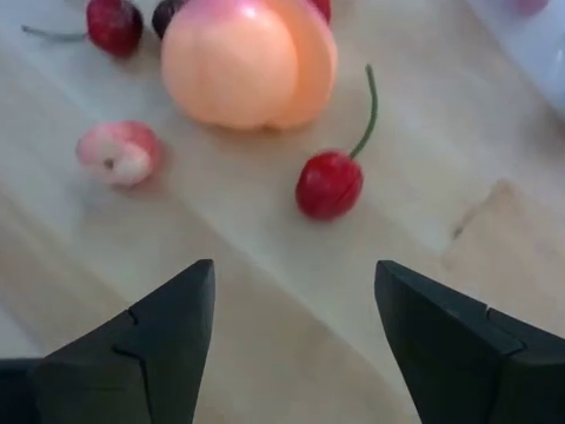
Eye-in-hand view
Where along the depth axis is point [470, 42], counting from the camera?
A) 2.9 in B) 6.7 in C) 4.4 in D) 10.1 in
B) 6.7 in
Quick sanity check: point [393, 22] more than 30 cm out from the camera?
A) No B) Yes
A) No
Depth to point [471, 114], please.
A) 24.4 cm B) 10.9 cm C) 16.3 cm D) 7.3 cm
C) 16.3 cm
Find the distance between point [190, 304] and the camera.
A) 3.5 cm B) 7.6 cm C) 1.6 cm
B) 7.6 cm
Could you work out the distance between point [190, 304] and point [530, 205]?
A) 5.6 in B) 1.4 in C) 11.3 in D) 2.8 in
A) 5.6 in
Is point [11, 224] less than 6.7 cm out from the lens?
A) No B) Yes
A) No
